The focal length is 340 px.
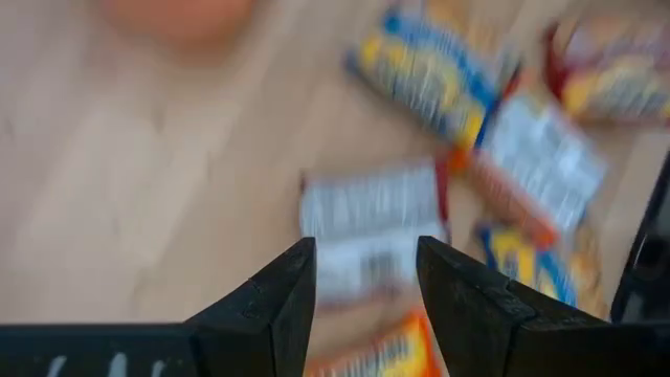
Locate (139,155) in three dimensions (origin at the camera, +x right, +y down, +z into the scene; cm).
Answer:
(-15.3, -2.8, 26.1)

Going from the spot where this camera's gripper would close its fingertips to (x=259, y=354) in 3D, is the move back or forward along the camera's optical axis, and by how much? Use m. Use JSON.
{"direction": "back", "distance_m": 0.059}

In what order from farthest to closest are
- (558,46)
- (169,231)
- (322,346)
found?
(558,46) → (322,346) → (169,231)

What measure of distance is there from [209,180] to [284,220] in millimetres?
68

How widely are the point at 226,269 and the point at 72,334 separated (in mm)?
250

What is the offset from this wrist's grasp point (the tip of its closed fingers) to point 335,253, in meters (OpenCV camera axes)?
(-0.012, 0.027, 0.141)

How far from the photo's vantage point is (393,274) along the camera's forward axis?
0.255 meters

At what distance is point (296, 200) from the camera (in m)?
0.286

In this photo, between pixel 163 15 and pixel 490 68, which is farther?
pixel 490 68

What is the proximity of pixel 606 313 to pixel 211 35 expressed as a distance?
43.4 centimetres

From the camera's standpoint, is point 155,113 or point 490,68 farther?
point 490,68

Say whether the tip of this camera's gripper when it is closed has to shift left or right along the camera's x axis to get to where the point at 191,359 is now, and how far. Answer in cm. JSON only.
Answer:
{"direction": "left", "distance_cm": 2.5}

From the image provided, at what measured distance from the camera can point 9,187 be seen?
241 millimetres

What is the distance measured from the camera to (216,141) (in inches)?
10.76

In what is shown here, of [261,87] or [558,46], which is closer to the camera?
[261,87]

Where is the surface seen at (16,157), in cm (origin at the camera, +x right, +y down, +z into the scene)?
(-23.2, -2.5, 24.2)

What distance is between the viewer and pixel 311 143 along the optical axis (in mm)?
291

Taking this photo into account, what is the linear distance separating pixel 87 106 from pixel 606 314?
0.483m

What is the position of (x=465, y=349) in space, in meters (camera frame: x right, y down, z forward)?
(0.028, 0.035, 0.074)

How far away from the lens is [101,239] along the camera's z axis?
0.252m

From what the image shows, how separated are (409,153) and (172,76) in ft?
0.688

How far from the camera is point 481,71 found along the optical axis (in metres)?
0.291

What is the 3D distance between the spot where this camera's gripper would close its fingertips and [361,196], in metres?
0.150

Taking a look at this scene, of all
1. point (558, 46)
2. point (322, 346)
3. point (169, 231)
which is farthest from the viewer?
point (558, 46)

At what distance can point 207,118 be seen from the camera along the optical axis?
10.73 inches

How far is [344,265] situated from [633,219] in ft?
1.111

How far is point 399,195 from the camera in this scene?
0.855ft
